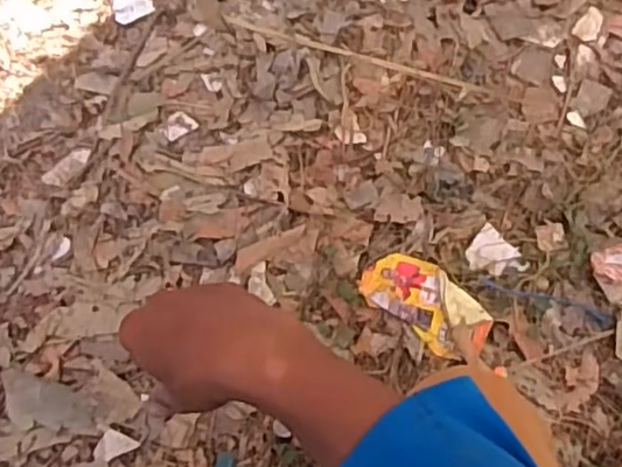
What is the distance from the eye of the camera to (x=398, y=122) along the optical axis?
3.602 feet

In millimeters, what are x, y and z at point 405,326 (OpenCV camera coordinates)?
(127, 124, 968)

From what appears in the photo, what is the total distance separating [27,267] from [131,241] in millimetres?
146

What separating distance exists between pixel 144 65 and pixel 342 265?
0.461m

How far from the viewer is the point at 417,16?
117.7 centimetres

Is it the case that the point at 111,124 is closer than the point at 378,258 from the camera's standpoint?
No

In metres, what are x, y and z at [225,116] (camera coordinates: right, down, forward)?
(-0.131, -0.181, 1.120)

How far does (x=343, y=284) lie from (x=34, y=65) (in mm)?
615

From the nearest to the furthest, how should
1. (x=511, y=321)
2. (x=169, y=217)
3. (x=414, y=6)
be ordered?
(x=511, y=321), (x=169, y=217), (x=414, y=6)

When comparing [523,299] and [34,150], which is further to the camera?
[34,150]

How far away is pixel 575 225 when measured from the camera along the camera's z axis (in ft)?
3.319

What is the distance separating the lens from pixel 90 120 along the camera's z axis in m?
1.118

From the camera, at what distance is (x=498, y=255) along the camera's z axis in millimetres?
998

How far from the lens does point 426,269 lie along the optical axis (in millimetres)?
987

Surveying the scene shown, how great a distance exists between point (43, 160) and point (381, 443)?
33.85 inches

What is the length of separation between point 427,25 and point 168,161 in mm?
471

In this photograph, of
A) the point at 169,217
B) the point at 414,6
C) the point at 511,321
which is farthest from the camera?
the point at 414,6

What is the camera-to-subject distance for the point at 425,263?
994 mm

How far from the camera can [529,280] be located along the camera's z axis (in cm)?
97.4

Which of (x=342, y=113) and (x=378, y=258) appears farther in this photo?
(x=342, y=113)

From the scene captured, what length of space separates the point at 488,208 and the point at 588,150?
183 mm

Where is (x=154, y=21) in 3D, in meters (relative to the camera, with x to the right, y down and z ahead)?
(-0.258, -0.350, 1.202)

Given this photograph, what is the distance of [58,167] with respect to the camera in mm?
1087
